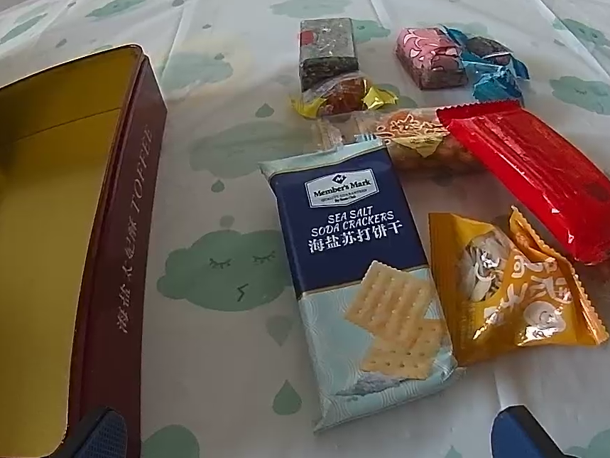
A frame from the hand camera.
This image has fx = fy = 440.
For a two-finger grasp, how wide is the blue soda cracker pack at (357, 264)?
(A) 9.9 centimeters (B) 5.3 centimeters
B
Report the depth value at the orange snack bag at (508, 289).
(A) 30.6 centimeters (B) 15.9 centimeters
B
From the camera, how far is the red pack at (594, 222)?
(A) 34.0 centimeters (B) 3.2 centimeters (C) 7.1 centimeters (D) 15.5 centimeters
D
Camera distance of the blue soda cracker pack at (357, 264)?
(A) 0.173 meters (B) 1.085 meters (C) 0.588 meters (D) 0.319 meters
A
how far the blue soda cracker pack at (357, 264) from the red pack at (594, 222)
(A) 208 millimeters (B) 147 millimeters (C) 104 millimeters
C
